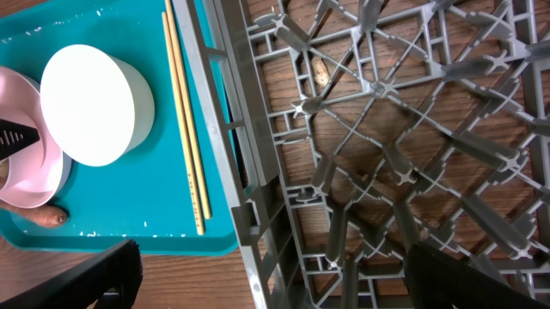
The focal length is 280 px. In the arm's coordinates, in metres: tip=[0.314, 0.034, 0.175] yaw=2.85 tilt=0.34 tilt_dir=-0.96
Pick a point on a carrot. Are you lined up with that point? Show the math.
Carrot: at (46, 215)
Spot straight below the gripper: (323, 151)
Offset right in the image: about -0.357 m
Offset up in the image: about -0.107 m
Image right, in the arm's axes = (cos(yaw), sin(yaw)) = (cos(2.85), sin(2.85)) = (-0.958, 0.287)
Image up, in the arm's axes = (-sin(yaw), cos(yaw)) = (-0.287, -0.958)
Move = offset right * image right + offset up * image up = -0.357 * (-0.958, 0.287) + (-0.107) * (-0.287, -0.958) = (0.373, 0.000) m
New position = tip + move = (0.314, 0.034) + (0.373, 0.000) = (0.687, 0.034) m
Distance to move = sqrt(0.373^2 + 0.000^2) = 0.373 m
Lined up (within 0.02 m)? 0.373 >= 0.02, so no
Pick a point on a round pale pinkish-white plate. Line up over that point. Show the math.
Round pale pinkish-white plate: at (29, 194)
Spot straight below the gripper: (323, 151)
Offset right in the image: about -0.398 m
Offset up in the image: about -0.086 m
Image right, in the arm's axes = (cos(yaw), sin(yaw)) = (cos(2.85), sin(2.85)) = (-0.958, 0.287)
Image up, in the arm's axes = (-sin(yaw), cos(yaw)) = (-0.287, -0.958)
Move = offset right * image right + offset up * image up = -0.398 * (-0.958, 0.287) + (-0.086) * (-0.287, -0.958) = (0.406, -0.032) m
New position = tip + move = (0.314, 0.034) + (0.406, -0.032) = (0.720, 0.002) m
Distance to move = sqrt(0.406^2 + (-0.032)^2) = 0.407 m
Lined up before moving (within 0.02 m)? 0.407 >= 0.02, so no
